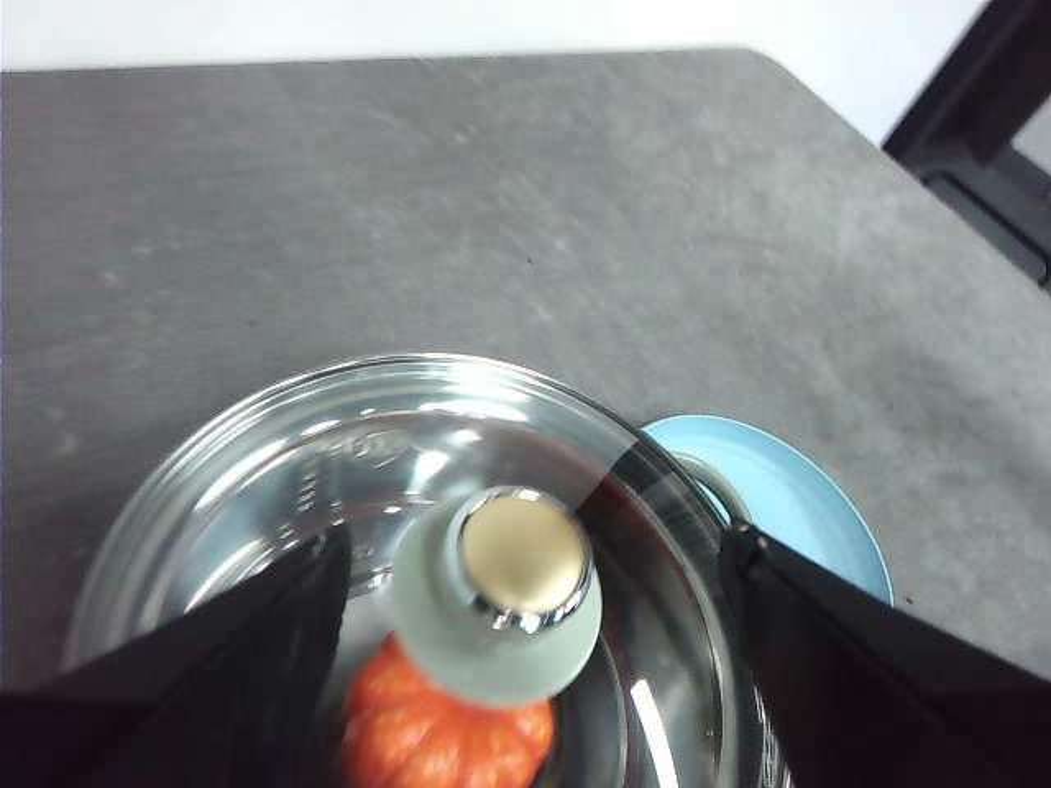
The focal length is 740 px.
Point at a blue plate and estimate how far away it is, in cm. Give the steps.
Pixel: (797, 504)
Endpoints: (691, 415), (889, 582)
Apparent span = √((889 − 691)² + (582 − 415)²) = 259 px
Actual span ≈ 16.6 cm
Depth = focal length × actual span / apparent span = 740 × 16.6 / 259 = 47.4 cm
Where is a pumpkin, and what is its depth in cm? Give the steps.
Pixel: (414, 734)
Endpoints: (345, 711), (550, 711)
Apparent span = 550 − 345 = 205 px
Actual span ≈ 7.8 cm
Depth = focal length × actual span / apparent span = 740 × 7.8 / 205 = 28.2 cm
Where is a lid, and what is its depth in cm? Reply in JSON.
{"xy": [370, 444], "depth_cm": 32.4}
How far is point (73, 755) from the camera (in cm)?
6.5
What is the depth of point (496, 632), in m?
0.215
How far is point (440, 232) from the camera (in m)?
0.595
